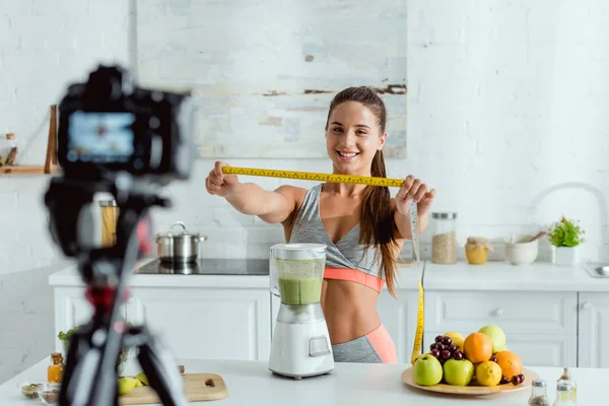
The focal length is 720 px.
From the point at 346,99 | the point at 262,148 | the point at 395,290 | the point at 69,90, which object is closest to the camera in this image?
the point at 69,90

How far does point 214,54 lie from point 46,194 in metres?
3.02

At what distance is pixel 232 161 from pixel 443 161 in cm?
103

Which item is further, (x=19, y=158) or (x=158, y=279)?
(x=19, y=158)

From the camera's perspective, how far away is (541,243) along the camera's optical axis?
3471 millimetres

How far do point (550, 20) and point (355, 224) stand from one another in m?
1.83

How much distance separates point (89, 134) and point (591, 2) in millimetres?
3308

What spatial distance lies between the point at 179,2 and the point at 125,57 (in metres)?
0.39

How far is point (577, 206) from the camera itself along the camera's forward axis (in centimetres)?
344

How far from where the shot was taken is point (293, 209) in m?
2.29

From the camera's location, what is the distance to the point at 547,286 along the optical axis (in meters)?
2.94

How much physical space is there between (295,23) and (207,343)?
1574 millimetres

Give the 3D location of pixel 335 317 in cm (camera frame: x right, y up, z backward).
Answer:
(9, -34, -212)

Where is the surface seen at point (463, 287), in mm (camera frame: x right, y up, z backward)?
(658, -351, -2975)

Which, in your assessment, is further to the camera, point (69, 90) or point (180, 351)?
point (180, 351)

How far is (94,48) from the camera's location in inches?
142

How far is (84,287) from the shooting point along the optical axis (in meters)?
0.61

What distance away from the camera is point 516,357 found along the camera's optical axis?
1.66 meters

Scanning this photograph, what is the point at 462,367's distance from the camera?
1592 millimetres

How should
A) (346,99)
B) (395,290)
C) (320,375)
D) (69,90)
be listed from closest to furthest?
1. (69,90)
2. (320,375)
3. (346,99)
4. (395,290)

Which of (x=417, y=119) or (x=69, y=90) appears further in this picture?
(x=417, y=119)

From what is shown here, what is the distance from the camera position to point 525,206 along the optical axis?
3.46 metres

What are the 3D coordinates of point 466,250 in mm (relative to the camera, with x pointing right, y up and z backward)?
(761, -222, -3375)
